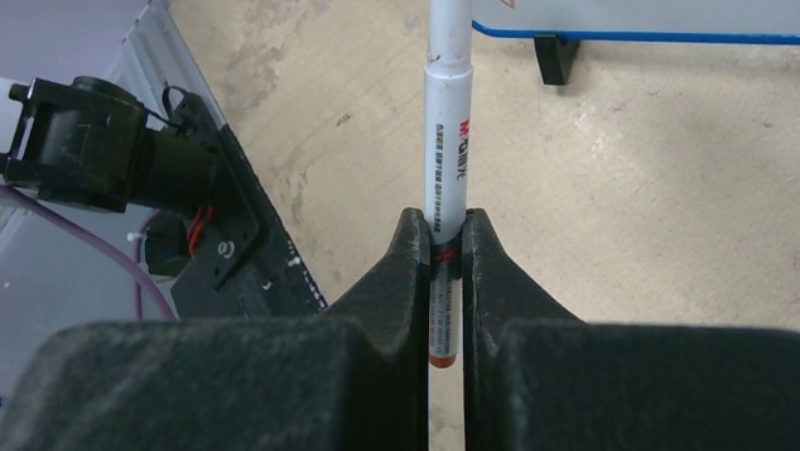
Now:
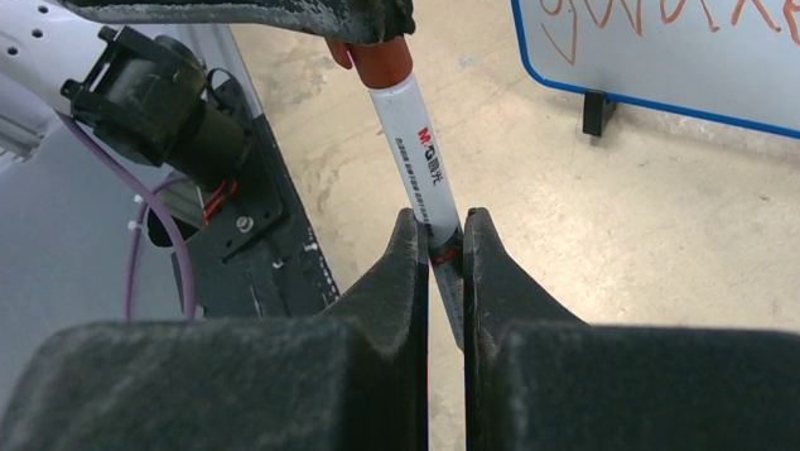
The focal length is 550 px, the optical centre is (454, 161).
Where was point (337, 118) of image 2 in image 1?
[295, 114]
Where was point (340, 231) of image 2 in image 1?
[318, 240]
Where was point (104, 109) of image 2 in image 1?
[41, 174]
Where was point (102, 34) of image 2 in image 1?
[14, 94]
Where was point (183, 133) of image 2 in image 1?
[138, 172]
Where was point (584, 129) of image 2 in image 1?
[544, 79]
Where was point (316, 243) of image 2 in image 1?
[298, 256]
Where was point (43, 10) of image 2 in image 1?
out of view
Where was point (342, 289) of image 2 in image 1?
[333, 300]
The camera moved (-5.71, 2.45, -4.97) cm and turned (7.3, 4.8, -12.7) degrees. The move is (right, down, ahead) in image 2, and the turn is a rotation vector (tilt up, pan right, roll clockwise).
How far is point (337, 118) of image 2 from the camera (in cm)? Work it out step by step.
Match in image 1: (295, 114)
Lens distortion: small
Without the rotation = (295, 114) rotated by (-7.3, -4.8, 12.7) degrees = (252, 144)
Parallax in x = 252 - 337 = -85 px
Pixels from centre = 252 - 454 = -202 px
Depth = (focal length × move right - pixels from centre × move ahead) / parallax = (550 × (-5.71) - (-202) × (-4.97)) / (-85) = (-3140.5 - 1003.94) / (-85) = -4144.44 / (-85) = 48.8 cm
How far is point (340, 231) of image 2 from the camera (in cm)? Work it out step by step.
Match in image 1: (318, 240)
Lens distortion: small
Without the rotation = (318, 240) rotated by (-7.3, -4.8, 12.7) degrees = (241, 277)
Parallax in x = 241 - 340 = -99 px
Pixels from centre = 241 - 454 = -213 px
Depth = (focal length × move right - pixels from centre × move ahead) / parallax = (550 × (-5.71) - (-213) × (-4.97)) / (-99) = (-3140.5 - 1058.61) / (-99) = -4199.11 / (-99) = 42.4 cm
